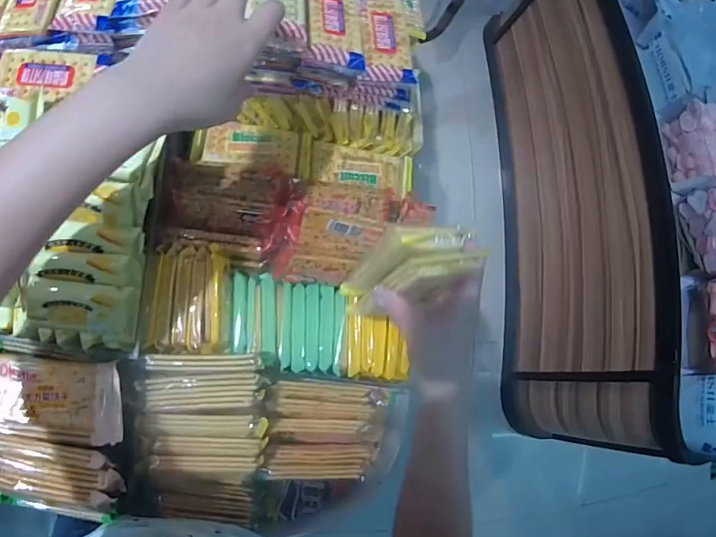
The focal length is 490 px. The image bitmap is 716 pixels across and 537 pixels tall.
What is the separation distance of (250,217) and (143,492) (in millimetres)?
321

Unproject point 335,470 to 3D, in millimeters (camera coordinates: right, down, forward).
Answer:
(-17, 226, 519)

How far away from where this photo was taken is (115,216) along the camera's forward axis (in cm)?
33.9

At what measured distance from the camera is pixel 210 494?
1.559 ft

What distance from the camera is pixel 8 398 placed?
0.339 meters

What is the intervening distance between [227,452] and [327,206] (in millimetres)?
276

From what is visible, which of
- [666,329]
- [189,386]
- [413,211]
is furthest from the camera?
[666,329]

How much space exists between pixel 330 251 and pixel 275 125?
16.6 centimetres

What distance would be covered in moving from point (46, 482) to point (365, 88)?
1.671ft

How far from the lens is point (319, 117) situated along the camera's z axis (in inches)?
20.84

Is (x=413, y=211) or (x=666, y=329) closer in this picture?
(x=413, y=211)

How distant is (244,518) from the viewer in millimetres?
488

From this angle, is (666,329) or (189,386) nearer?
(189,386)

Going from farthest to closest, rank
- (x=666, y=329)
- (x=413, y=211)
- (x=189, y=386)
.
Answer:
1. (x=666, y=329)
2. (x=413, y=211)
3. (x=189, y=386)

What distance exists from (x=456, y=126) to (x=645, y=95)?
2.521 ft

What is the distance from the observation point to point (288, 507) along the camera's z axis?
0.548 m

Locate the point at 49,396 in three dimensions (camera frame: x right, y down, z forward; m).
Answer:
(-0.258, 0.113, 0.348)

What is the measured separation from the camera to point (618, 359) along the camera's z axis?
1130 millimetres

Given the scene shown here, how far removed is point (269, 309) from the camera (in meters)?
0.525

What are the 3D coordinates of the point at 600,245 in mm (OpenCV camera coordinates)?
(689, -61, 1252)

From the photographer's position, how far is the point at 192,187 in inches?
18.71

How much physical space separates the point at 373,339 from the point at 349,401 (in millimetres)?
74
